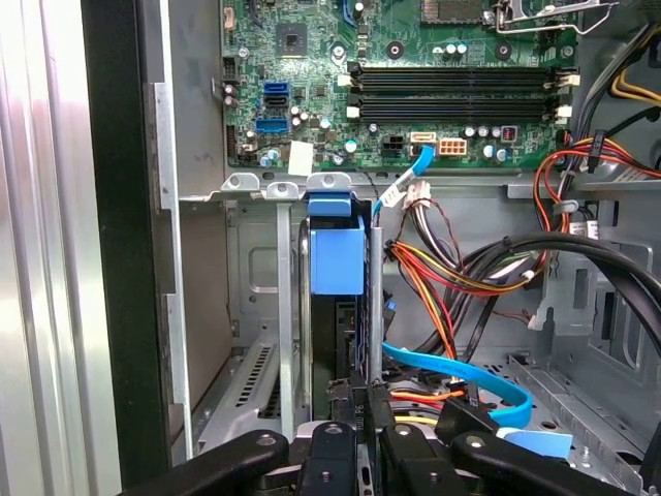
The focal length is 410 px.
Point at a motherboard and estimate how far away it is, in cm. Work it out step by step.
Pixel: (362, 83)
Endpoints: (222, 85), (574, 85)
Size in pixels = 574 - 222 = 352 px
Real size ~ 23.8 cm
Depth = focal length * real size / size in pixels = 410 * 23.8 / 352 = 27.7 cm
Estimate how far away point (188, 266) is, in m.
0.230
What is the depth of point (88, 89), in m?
0.138
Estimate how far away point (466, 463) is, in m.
0.098
